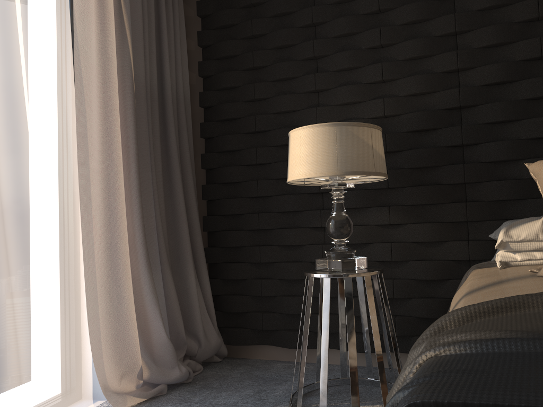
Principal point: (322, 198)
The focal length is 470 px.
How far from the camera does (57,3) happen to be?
6.70 ft

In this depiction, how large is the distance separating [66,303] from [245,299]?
41.6 inches

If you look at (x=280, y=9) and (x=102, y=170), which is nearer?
(x=102, y=170)

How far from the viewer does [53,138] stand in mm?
1952

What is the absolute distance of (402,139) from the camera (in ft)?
8.33

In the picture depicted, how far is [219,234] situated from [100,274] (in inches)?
33.8

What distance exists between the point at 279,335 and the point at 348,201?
2.95ft

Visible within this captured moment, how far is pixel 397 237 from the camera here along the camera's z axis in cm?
256

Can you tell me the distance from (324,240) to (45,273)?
4.59ft

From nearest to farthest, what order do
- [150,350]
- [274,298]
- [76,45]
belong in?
[76,45] < [150,350] < [274,298]

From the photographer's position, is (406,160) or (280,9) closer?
(406,160)

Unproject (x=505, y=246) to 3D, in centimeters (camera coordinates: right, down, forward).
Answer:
(75, 19, 191)

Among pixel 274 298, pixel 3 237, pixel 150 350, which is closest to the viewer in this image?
pixel 3 237

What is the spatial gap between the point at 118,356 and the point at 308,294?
975 mm

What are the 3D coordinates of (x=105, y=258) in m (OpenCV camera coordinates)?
(-1.02, 0.28, 2.18)

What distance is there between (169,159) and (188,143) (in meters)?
0.25

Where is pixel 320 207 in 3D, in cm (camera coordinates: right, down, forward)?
(-2, 5, 272)

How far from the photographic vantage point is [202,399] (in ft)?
7.35

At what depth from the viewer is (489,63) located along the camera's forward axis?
2.41m

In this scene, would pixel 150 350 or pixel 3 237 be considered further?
pixel 150 350

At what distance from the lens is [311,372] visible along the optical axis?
2.58m

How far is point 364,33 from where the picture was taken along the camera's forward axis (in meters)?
2.64

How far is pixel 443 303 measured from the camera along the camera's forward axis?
7.95 ft
